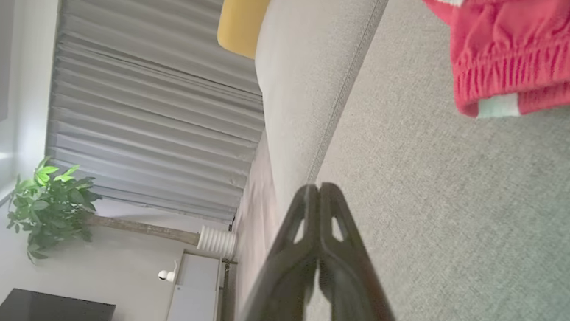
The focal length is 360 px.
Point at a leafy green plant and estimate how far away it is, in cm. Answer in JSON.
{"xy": [51, 208], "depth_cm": 300.1}
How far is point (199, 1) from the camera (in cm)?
332.2
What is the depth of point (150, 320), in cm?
280.9
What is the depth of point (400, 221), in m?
0.221
